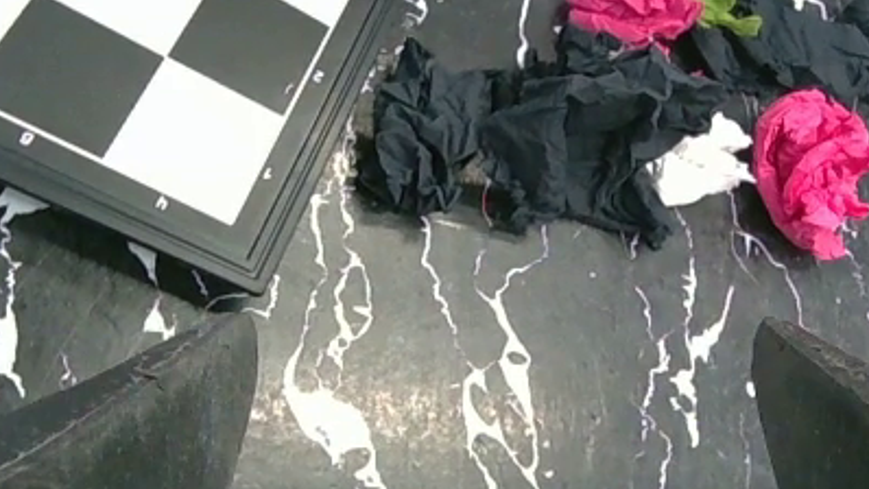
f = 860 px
Where should a robot be, right or left of the black-and-white chessboard seen at (160,75), to pull it away from the side edge of the picture it's nearest?
right
Suppose a robot must pull the black-and-white chessboard seen at (160,75), not push it, so it ends up further off-centre in the image. Which side of the black-and-white chessboard seen at (160,75) should the gripper hold, left or right?
left
